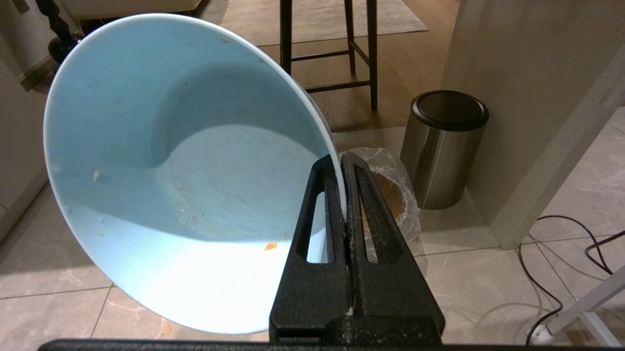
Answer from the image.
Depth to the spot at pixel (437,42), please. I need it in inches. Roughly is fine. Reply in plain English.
Estimated at 79 in.

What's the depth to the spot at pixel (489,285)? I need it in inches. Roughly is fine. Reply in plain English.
About 32 in.

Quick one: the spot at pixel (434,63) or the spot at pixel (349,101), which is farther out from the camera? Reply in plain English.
The farther one is the spot at pixel (434,63).

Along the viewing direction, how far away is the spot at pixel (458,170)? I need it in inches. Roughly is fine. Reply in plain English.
Looks like 35 in.

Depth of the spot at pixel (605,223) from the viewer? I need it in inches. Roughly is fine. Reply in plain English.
37 in from the camera.

